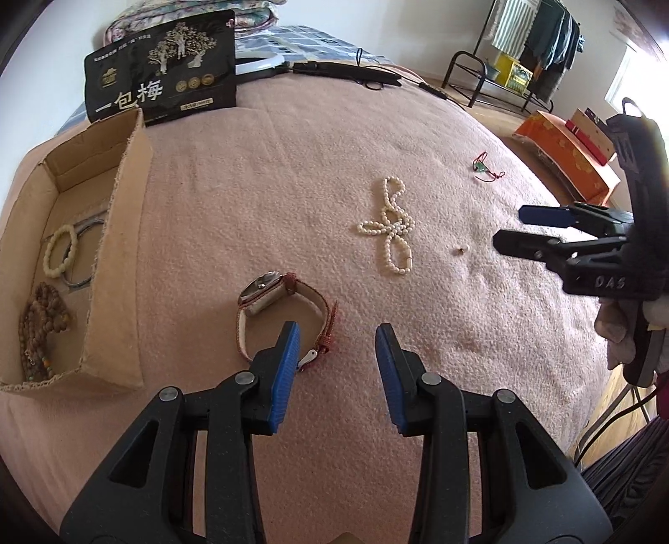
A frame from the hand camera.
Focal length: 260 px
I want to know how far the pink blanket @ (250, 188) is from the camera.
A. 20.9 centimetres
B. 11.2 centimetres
A.

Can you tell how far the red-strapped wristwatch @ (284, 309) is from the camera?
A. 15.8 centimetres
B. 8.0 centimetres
A.

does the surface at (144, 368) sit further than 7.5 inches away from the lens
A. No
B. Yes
A.

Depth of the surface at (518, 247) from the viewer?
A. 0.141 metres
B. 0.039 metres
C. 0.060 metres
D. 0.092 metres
A.

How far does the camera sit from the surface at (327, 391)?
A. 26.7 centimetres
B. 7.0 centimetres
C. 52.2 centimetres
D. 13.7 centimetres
D.

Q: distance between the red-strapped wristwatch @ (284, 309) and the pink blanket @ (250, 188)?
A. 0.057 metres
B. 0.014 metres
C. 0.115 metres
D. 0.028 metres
C.

